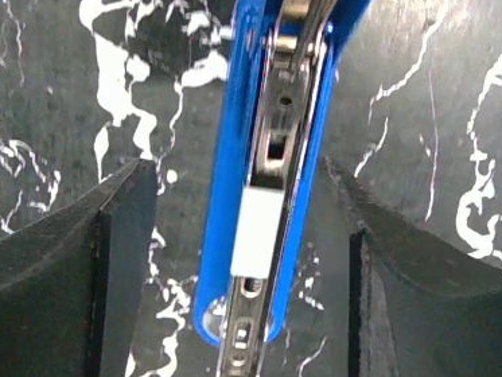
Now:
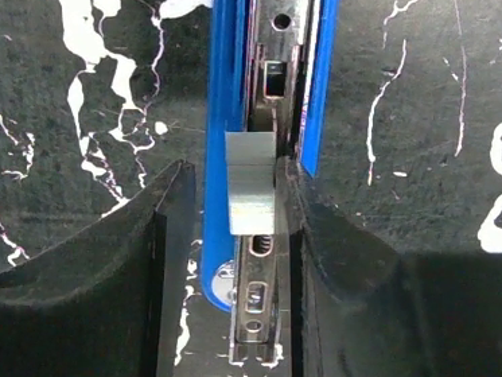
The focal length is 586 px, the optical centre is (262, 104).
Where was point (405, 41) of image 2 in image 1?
[387, 119]
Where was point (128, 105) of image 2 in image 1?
[146, 155]
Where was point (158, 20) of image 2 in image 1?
[179, 87]
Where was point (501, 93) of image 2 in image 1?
[466, 169]
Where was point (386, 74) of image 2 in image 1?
[370, 146]
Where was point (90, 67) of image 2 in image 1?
[117, 122]
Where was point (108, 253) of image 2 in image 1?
on the gripper
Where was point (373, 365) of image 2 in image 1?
on the gripper
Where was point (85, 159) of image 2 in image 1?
hidden
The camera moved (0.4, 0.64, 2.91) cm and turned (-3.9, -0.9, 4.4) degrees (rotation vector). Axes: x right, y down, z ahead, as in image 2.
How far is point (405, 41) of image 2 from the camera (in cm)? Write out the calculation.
In image 1: (387, 119)
Lens distortion: small
With the camera's turn undone = (387, 119) rotated by (3.9, 0.9, -4.4) degrees = (396, 69)
Shift in y = 69 − 41 = 28 px
Pixels from centre = 69 − 104 = -35 px
Depth = (focal length × move down − pixels from centre × move ahead) / shift = (586 × 0.64 − (-35) × 2.91) / 28 = (375.04 − (-101.85)) / 28 = 476.89 / 28 = 17.0 cm
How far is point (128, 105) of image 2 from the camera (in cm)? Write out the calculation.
In image 1: (146, 155)
Lens distortion: small
With the camera's turn undone = (146, 155) rotated by (3.9, 0.9, -4.4) degrees = (159, 123)
Shift in x = 159 − 128 = 31 px
Pixels from centre = 159 − 262 = -103 px
Depth = (focal length × move right − pixels from centre × move ahead) / shift = (586 × 0.4 − (-103) × 2.91) / 31 = (234.4 − (-299.73)) / 31 = 534.13 / 31 = 17.2 cm
